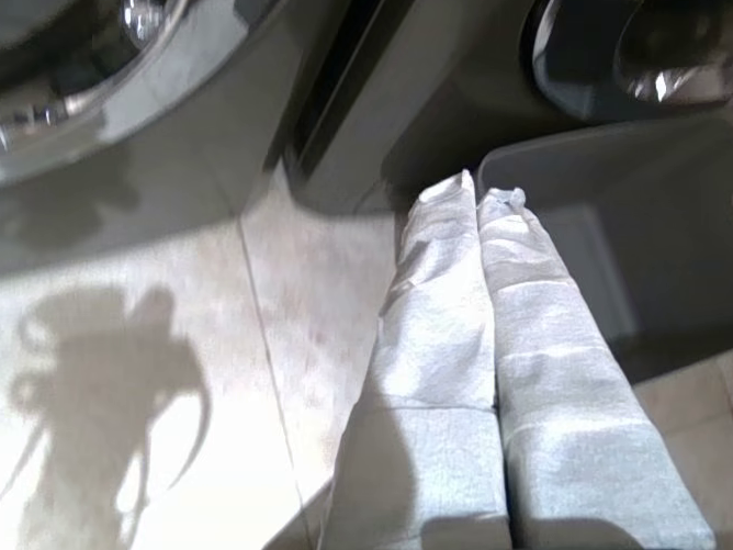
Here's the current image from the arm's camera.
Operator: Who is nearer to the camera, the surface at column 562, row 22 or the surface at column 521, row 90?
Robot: the surface at column 562, row 22
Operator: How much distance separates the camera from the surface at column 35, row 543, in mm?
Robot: about 762 millimetres
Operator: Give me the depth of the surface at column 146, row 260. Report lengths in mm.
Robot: about 865 millimetres
